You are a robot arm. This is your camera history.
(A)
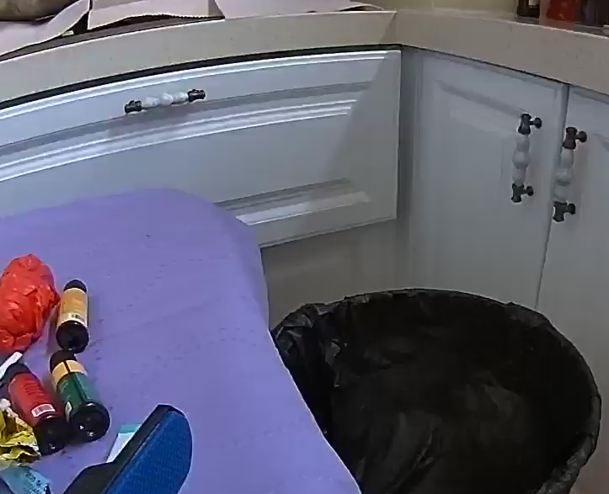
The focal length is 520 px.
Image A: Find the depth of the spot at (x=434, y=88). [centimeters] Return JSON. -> {"estimate_cm": 78.5}
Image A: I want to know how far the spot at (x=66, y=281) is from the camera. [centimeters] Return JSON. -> {"estimate_cm": 40.0}
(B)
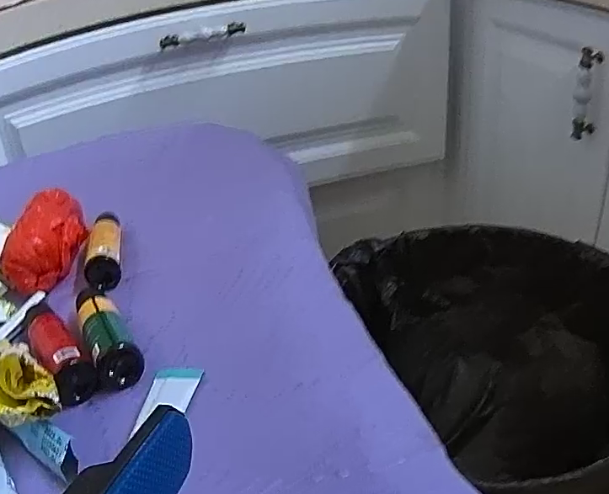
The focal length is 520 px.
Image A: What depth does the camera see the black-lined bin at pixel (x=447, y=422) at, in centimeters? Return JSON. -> {"estimate_cm": 47.4}
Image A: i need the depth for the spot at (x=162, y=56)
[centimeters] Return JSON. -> {"estimate_cm": 71.8}
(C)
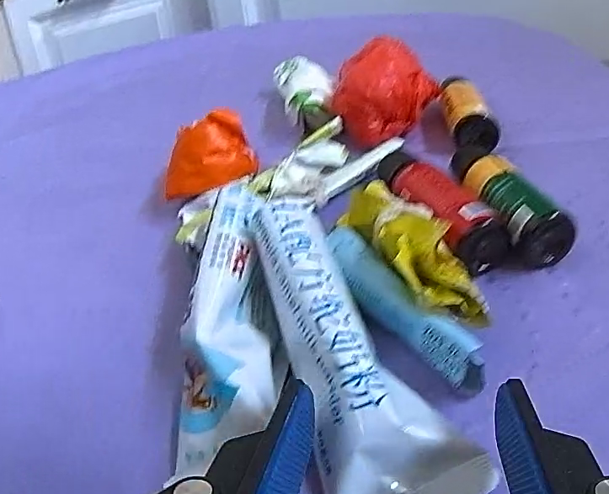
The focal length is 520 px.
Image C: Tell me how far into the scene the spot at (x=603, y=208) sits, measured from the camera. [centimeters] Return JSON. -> {"estimate_cm": 19.2}
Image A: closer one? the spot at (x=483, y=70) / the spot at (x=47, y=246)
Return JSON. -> {"estimate": "spot at (x=47, y=246)"}
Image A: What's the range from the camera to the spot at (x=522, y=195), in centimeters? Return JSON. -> {"estimate_cm": 61.3}
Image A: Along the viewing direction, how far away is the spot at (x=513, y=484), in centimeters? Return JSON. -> {"estimate_cm": 40.4}
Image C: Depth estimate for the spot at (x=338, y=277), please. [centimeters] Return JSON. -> {"estimate_cm": 14.3}
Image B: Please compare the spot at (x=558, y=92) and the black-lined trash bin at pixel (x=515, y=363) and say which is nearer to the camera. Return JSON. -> {"estimate": "black-lined trash bin at pixel (x=515, y=363)"}
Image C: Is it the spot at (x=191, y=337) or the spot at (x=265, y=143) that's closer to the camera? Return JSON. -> {"estimate": "spot at (x=191, y=337)"}
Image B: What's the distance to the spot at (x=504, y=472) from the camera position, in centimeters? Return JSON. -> {"estimate_cm": 39.5}
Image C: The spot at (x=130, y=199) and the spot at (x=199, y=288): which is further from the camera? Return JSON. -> {"estimate": "spot at (x=130, y=199)"}
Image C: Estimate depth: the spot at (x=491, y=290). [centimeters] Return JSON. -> {"estimate_cm": 16.9}
